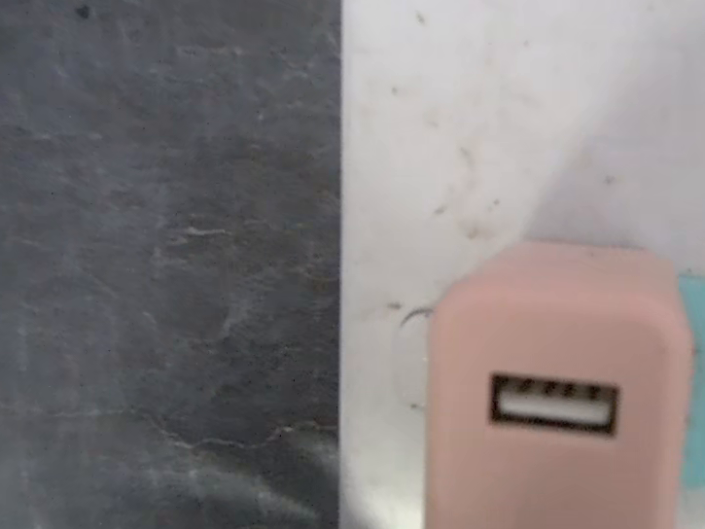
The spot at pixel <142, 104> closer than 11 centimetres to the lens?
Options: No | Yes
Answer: No
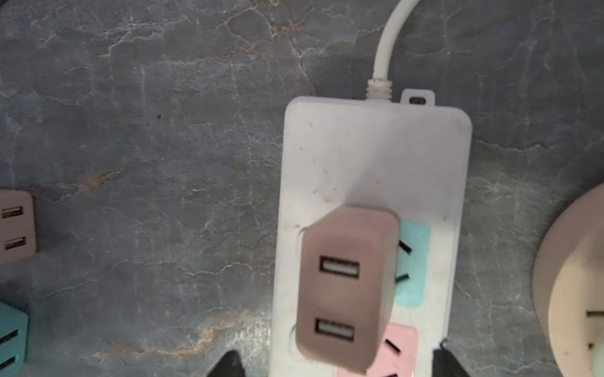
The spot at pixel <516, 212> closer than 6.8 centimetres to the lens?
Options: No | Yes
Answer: No
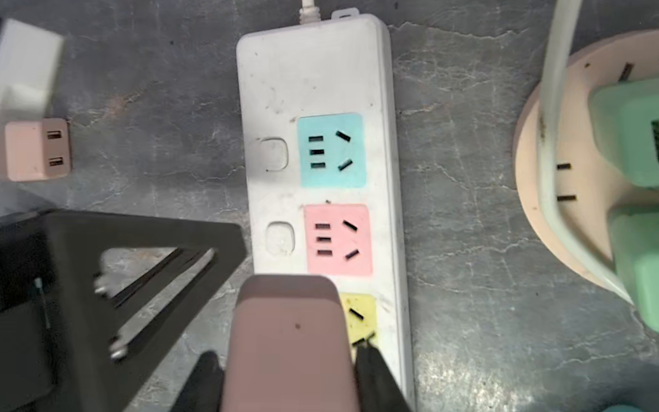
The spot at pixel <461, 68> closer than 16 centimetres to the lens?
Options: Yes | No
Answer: No
